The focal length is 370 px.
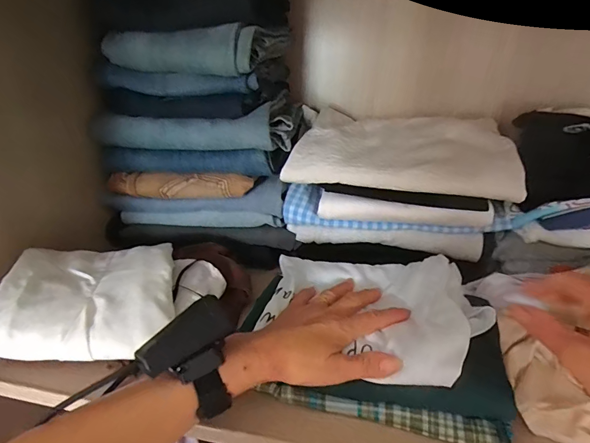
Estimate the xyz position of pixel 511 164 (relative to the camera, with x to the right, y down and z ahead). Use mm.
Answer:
(269, -71, 465)

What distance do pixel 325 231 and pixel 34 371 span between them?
0.372 m

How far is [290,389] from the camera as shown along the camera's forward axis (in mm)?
353

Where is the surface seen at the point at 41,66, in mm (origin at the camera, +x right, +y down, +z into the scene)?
(-357, -218, 528)

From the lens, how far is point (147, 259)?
1.483 feet

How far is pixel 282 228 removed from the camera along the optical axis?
569 millimetres

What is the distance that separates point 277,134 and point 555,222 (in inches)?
15.04

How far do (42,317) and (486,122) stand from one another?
626 mm

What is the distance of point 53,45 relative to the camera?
1.871ft

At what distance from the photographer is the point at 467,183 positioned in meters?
0.464

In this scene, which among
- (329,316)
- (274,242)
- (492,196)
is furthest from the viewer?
(274,242)

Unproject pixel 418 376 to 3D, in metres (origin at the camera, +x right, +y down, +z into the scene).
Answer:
(0.104, 0.131, 0.316)

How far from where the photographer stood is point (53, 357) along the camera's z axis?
1.171ft

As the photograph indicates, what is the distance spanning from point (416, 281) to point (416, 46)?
16.45 inches

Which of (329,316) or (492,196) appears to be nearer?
(329,316)

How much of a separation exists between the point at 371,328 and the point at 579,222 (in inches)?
12.76

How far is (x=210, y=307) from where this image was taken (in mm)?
303

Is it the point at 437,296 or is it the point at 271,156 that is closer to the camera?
the point at 437,296

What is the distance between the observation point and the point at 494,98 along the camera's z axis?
0.630m

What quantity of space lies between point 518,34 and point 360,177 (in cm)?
36.2

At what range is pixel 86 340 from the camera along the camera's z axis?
359mm

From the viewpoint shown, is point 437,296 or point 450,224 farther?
point 450,224

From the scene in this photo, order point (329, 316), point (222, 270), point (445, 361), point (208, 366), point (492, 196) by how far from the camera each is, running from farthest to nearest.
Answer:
point (222, 270), point (492, 196), point (329, 316), point (445, 361), point (208, 366)
